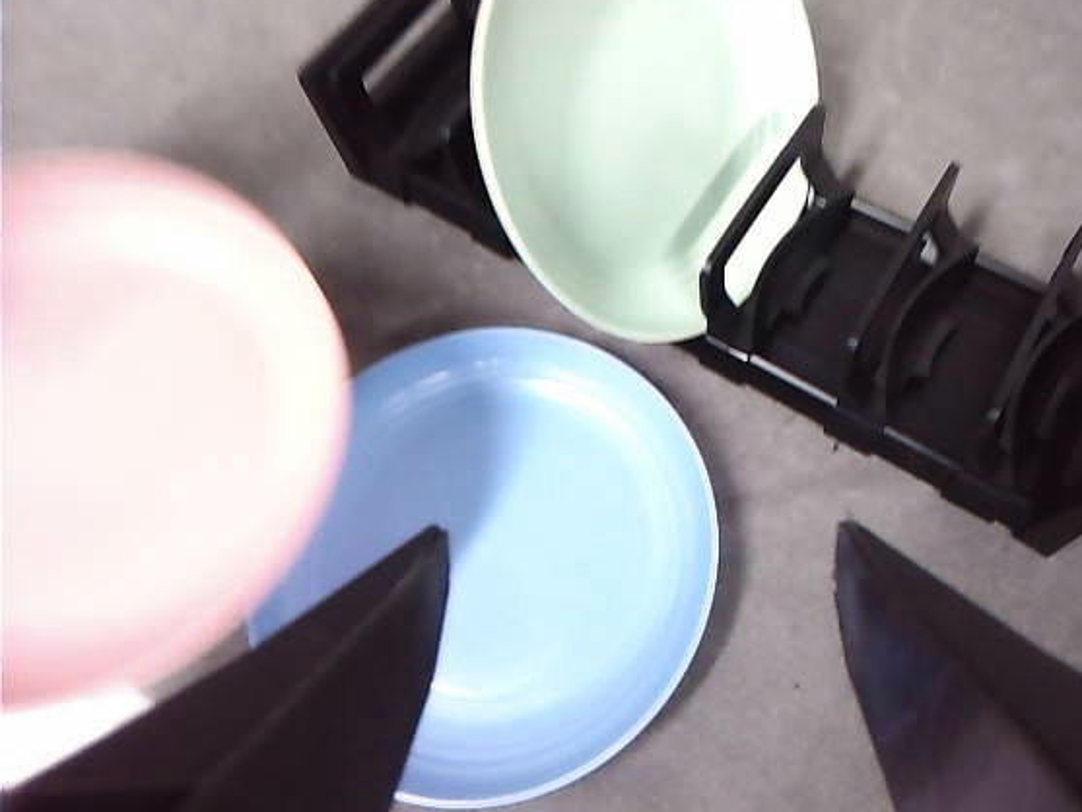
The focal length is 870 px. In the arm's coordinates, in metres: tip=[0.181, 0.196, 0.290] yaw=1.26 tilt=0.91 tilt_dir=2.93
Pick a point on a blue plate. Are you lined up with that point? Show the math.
Blue plate: at (527, 541)
Spot straight below the gripper: (717, 756)
Gap right in the picture ≈ -0.081 m
Gap up in the picture ≈ 0.085 m
Picture right, in the arm's axes = (cos(yaw), sin(yaw)) = (cos(1.26), sin(1.26)) = (0.306, 0.952)
Picture up, in the arm's axes = (-sin(yaw), cos(yaw)) = (-0.952, 0.306)
Move = gap right × picture right + gap up × picture up = -0.081 × (0.306, 0.952) + 0.085 × (-0.952, 0.306) = (-0.106, -0.051) m
Goal = tip + move = (0.181, 0.196) + (-0.106, -0.051) = (0.075, 0.145) m
Length of the move = √((-0.106)² + (-0.051)²) = 0.118 m
Lined up (within 0.02 m)? 0.118 ≥ 0.02, so no
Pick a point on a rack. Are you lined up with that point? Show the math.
Rack: at (972, 385)
Spot straight below the gripper: (717, 756)
Gap right in the picture ≈ 0.125 m
Gap up in the picture ≈ 0.156 m
Picture right, in the arm's axes = (cos(yaw), sin(yaw)) = (cos(1.26), sin(1.26)) = (0.306, 0.952)
Picture up, in the arm's axes = (-sin(yaw), cos(yaw)) = (-0.952, 0.306)
Move = gap right × picture right + gap up × picture up = 0.125 × (0.306, 0.952) + 0.156 × (-0.952, 0.306) = (-0.110, 0.167) m
Goal = tip + move = (0.181, 0.196) + (-0.110, 0.167) = (0.071, 0.363) m
Length of the move = √((-0.110)² + 0.167²) = 0.200 m
Lined up (within 0.02 m)? 0.200 ≥ 0.02, so no
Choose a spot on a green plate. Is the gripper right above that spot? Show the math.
Green plate: at (642, 96)
Spot straight below the gripper: (717, 756)
Gap right in the picture ≈ -0.021 m
Gap up in the picture ≈ 0.263 m
Picture right, in the arm's axes = (cos(yaw), sin(yaw)) = (cos(1.26), sin(1.26)) = (0.306, 0.952)
Picture up, in the arm's axes = (-sin(yaw), cos(yaw)) = (-0.952, 0.306)
Move = gap right × picture right + gap up × picture up = -0.021 × (0.306, 0.952) + 0.263 × (-0.952, 0.306) = (-0.257, 0.060) m
Goal = tip + move = (0.181, 0.196) + (-0.257, 0.060) = (-0.076, 0.256) m
Length of the move = √((-0.257)² + 0.060²) = 0.264 m
Lined up (within 0.02 m)? 0.264 ≥ 0.02, so no
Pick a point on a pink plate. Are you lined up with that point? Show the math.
Pink plate: at (154, 405)
Spot straight below the gripper: (717, 756)
Gap right in the picture ≈ -0.210 m
Gap up in the picture ≈ 0.115 m
Picture right, in the arm's axes = (cos(yaw), sin(yaw)) = (cos(1.26), sin(1.26)) = (0.306, 0.952)
Picture up, in the arm's axes = (-sin(yaw), cos(yaw)) = (-0.952, 0.306)
Move = gap right × picture right + gap up × picture up = -0.210 × (0.306, 0.952) + 0.115 × (-0.952, 0.306) = (-0.174, -0.165) m
Goal = tip + move = (0.181, 0.196) + (-0.174, -0.165) = (0.007, 0.031) m
Length of the move = √((-0.174)² + (-0.165)²) = 0.240 m
Lined up (within 0.02 m)? 0.240 ≥ 0.02, so no
